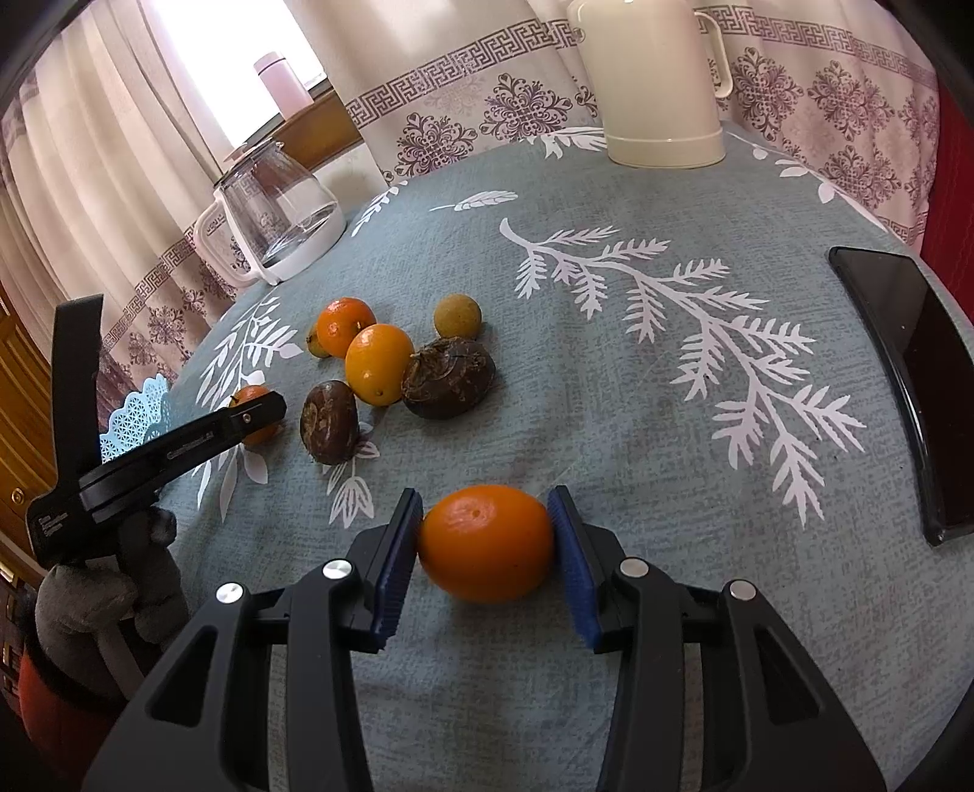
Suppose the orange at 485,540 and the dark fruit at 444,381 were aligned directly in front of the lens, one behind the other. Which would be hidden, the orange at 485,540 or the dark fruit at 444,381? the dark fruit
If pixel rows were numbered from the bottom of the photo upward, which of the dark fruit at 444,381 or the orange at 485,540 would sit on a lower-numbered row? the orange
